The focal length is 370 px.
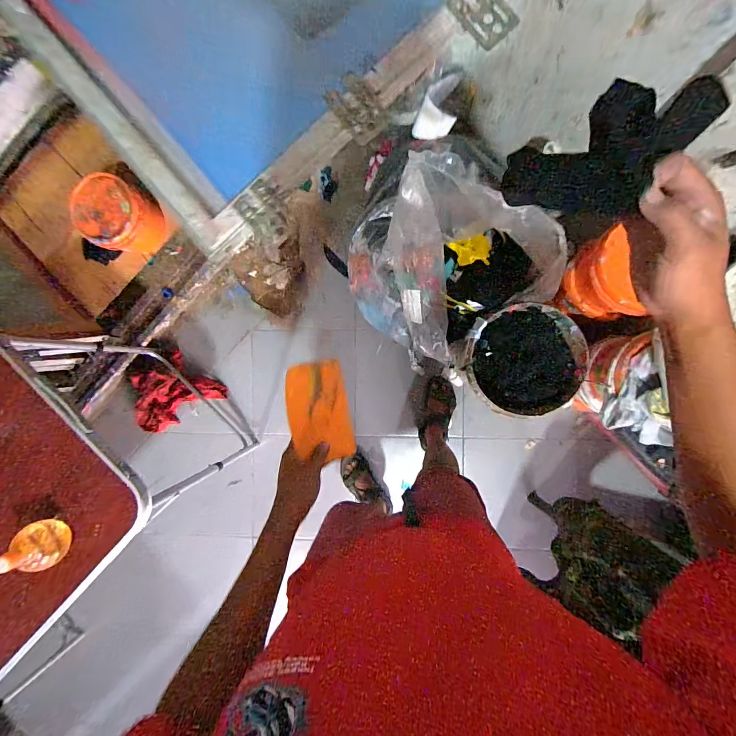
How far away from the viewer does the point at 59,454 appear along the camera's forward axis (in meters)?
1.04

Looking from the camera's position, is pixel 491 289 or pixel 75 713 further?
pixel 75 713

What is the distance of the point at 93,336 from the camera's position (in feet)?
4.13

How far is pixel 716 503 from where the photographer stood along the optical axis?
0.32 meters

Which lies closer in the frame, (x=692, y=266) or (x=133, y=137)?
(x=692, y=266)

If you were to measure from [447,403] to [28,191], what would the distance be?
1.64 m

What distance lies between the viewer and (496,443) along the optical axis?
1.36 metres

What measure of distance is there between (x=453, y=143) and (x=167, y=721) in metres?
1.35

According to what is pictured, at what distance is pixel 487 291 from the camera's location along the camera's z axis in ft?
3.35

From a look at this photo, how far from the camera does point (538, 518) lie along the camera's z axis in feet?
4.53

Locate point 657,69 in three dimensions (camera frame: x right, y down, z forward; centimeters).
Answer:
(56.8, -58.5, 72.7)

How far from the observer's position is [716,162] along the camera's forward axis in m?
0.72

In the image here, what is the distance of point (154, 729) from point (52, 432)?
930 millimetres

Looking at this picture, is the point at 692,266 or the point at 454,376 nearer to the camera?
the point at 692,266

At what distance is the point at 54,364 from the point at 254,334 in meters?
0.62

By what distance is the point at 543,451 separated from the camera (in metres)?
1.35

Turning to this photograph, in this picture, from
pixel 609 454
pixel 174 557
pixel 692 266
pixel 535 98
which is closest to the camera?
pixel 692 266

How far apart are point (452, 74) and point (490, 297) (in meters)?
0.68

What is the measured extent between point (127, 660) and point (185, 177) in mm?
1811

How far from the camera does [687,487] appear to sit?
34.5cm

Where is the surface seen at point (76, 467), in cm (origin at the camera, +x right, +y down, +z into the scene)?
(-85.5, 29.2, 109.0)

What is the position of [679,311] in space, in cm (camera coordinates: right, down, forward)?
(25.1, -4.5, 29.9)

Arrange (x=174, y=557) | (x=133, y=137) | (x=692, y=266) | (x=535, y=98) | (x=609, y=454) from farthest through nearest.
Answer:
1. (x=174, y=557)
2. (x=609, y=454)
3. (x=535, y=98)
4. (x=133, y=137)
5. (x=692, y=266)
